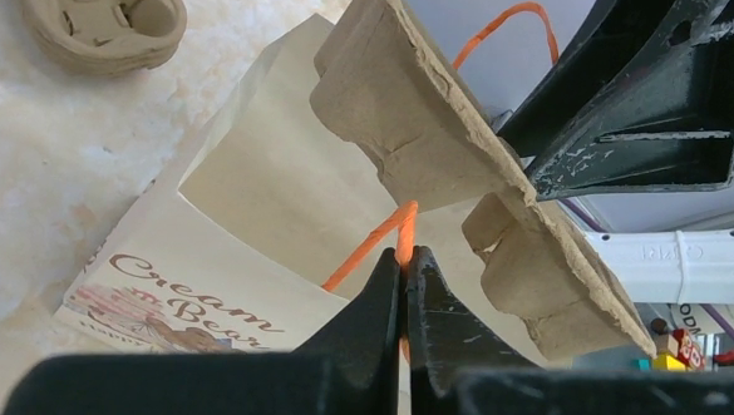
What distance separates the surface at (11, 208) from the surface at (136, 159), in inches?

3.7 in

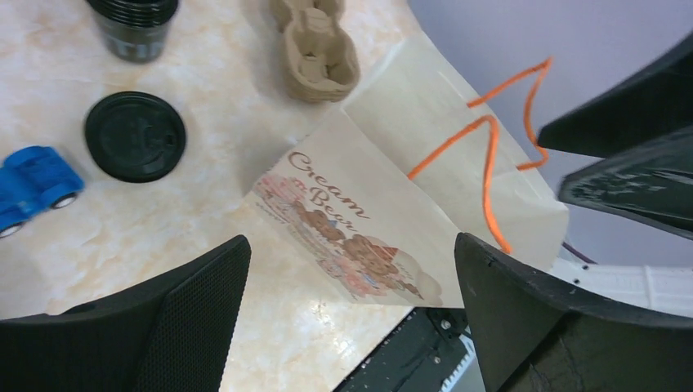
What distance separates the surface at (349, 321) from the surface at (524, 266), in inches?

16.0 in

